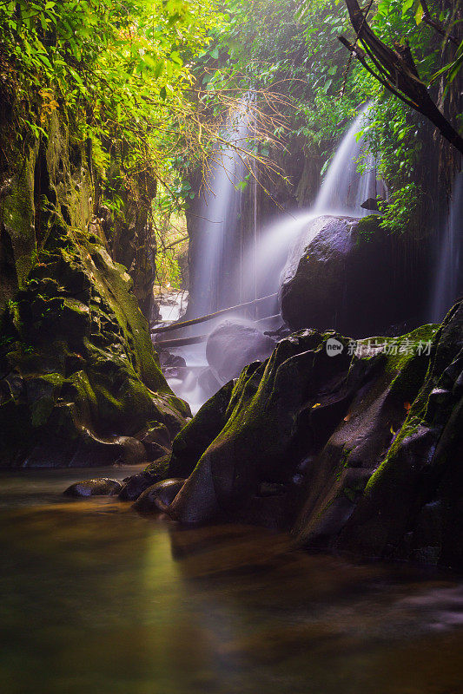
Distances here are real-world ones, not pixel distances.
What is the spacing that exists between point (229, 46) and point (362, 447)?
18243mm

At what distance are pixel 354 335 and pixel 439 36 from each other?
18.9ft

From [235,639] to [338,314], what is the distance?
33.2 ft

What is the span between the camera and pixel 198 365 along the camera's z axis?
53.5 feet

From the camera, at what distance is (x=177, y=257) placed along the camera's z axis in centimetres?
2683

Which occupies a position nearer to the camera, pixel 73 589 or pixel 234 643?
pixel 234 643

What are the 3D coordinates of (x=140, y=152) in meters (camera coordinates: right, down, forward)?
(-1.83, -3.91, 11.23)

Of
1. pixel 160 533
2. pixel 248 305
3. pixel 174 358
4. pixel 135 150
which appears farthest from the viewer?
pixel 248 305

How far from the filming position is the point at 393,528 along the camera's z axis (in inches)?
134

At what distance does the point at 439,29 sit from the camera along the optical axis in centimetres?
399

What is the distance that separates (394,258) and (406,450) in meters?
8.65

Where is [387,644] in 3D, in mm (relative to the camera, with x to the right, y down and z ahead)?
(643, 1226, 2299)

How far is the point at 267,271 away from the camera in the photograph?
64.1 ft

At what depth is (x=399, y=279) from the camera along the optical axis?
11453 mm

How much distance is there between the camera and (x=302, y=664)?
6.97 feet

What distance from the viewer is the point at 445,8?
820 cm

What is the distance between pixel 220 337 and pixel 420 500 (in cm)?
1164

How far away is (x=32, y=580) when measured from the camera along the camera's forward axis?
3135mm

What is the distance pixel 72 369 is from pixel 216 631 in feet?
20.7

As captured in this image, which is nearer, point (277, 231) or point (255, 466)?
point (255, 466)

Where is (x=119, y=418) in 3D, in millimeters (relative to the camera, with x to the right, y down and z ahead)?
(-1675, 1071, 8359)

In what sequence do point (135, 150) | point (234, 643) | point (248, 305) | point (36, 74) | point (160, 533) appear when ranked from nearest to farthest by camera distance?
point (234, 643)
point (160, 533)
point (36, 74)
point (135, 150)
point (248, 305)

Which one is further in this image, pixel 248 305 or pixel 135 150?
pixel 248 305
